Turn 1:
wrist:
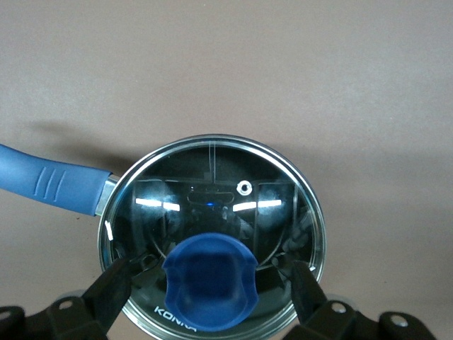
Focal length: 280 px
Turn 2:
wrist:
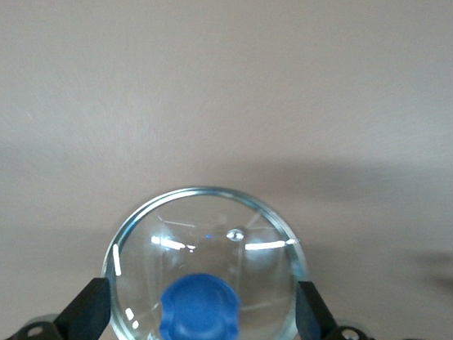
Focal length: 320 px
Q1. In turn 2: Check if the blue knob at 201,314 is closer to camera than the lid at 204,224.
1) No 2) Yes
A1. 2

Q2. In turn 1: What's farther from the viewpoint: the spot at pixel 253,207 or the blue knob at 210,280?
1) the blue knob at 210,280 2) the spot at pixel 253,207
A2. 2

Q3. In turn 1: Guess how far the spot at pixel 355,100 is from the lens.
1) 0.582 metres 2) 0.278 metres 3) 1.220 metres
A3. 2

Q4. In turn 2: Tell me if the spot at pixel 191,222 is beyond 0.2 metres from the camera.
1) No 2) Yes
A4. 2

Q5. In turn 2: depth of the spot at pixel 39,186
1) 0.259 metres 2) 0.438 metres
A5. 1

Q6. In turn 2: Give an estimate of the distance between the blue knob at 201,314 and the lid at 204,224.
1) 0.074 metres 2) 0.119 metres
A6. 1

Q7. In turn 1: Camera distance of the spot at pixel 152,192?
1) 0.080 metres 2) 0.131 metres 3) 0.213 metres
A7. 3

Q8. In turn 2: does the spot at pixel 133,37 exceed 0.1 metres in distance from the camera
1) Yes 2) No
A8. 1

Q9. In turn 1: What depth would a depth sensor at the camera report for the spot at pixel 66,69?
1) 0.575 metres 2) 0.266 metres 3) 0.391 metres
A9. 2

